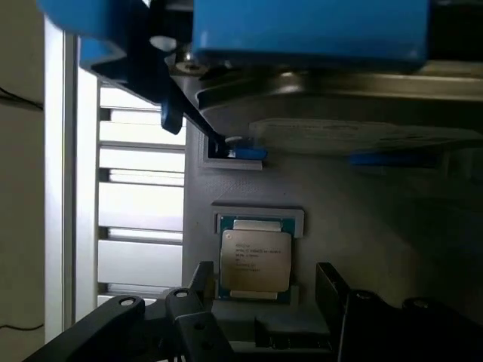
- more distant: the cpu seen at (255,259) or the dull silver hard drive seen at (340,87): the cpu
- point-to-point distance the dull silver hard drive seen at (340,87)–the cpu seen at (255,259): 0.144 m
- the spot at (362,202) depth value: 0.185 m
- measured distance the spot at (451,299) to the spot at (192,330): 0.186 m
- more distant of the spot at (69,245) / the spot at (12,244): the spot at (12,244)
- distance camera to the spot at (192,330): 0.080 m
